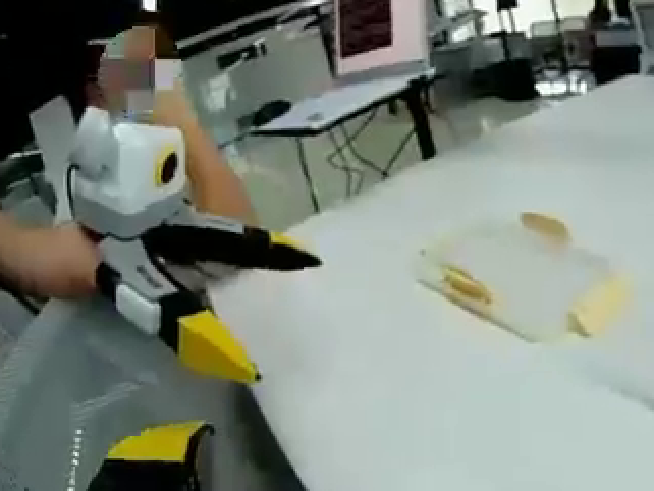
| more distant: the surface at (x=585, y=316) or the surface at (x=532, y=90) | The surface at (x=532, y=90). |
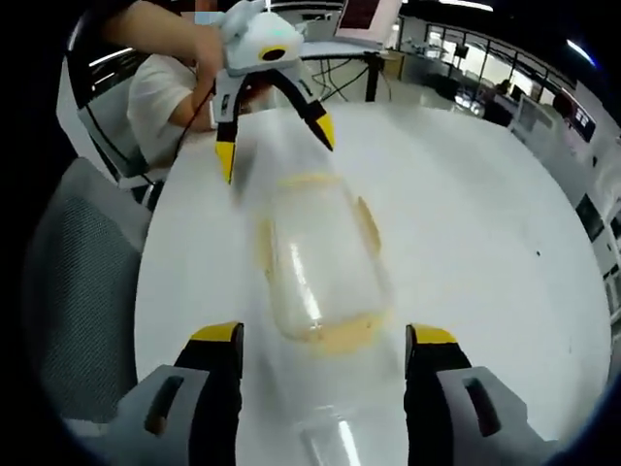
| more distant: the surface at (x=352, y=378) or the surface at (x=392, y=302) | The surface at (x=392, y=302). |
